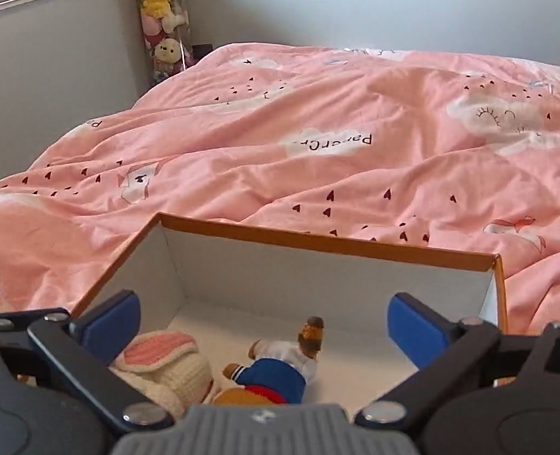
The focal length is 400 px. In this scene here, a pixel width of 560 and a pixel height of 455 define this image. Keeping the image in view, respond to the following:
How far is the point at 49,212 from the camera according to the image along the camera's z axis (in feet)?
1.544

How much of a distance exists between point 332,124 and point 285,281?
419mm

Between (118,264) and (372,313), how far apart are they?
22.2 centimetres

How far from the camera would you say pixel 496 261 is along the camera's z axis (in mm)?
273

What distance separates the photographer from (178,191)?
0.552 m

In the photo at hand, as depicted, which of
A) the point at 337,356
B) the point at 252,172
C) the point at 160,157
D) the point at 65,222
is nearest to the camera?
the point at 337,356

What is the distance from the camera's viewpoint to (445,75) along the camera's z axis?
0.759m

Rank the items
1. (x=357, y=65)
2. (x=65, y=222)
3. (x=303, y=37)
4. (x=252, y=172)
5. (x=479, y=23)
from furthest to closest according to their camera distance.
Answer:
(x=303, y=37) > (x=479, y=23) > (x=357, y=65) > (x=252, y=172) > (x=65, y=222)

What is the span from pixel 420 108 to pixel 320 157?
10.06 inches

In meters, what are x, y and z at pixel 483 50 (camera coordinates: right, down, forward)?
(1.028, -0.861, 1.702)

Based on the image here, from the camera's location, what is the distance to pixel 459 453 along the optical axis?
0.047 m

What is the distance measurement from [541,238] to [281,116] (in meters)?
0.498

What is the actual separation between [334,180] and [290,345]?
0.335 metres

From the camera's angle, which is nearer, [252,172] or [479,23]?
[252,172]

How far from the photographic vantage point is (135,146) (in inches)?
27.00

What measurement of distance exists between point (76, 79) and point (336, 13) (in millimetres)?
1326

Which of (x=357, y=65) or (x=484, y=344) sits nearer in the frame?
(x=484, y=344)

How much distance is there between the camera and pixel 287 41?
2.022m

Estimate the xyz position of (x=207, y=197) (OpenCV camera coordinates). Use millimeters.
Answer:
(-97, -40, 539)

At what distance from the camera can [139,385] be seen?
0.856 feet

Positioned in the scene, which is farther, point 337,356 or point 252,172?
point 252,172

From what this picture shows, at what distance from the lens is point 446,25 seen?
5.575ft

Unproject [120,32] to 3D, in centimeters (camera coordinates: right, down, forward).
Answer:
(-83.5, -101.0, 182.9)
